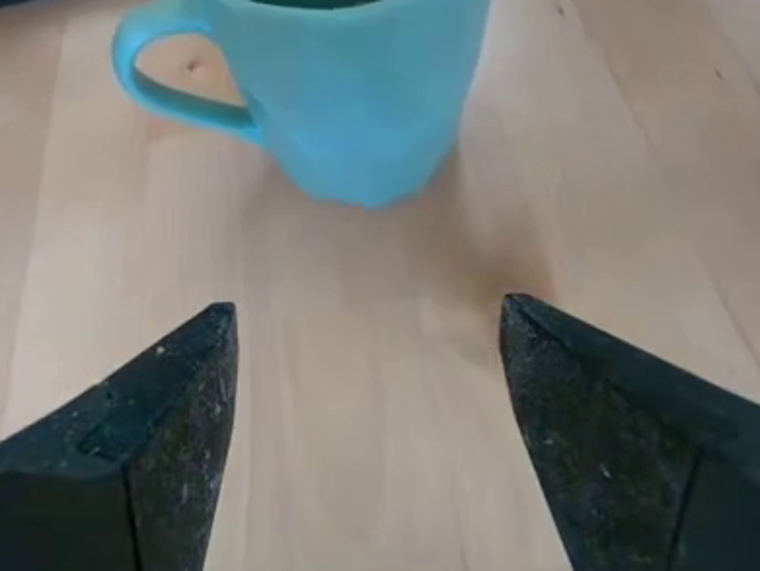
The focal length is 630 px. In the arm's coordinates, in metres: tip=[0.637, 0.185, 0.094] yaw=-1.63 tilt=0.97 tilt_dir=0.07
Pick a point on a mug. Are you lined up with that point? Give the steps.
Mug: at (342, 38)
Going straight down, the gripper lands at: (394, 469)
Gap right in the picture ≈ 0.000 m
Gap up in the picture ≈ 0.082 m
Picture right, in the arm's axes = (cos(yaw), sin(yaw)) = (cos(-1.63), sin(-1.63)) = (-0.059, -0.998)
Picture up, in the arm's axes = (-sin(yaw), cos(yaw)) = (0.998, -0.059)
Move = gap right × picture right + gap up × picture up = 0.000 × (-0.059, -0.998) + 0.082 × (0.998, -0.059) = (0.082, -0.005) m
Goal = tip + move = (0.637, 0.185) + (0.082, -0.005) = (0.719, 0.180) m
Distance to move = √(0.082² + (-0.005)²) = 0.082 m
Lined up (within 0.02 m)? 0.082 ≥ 0.02, so no
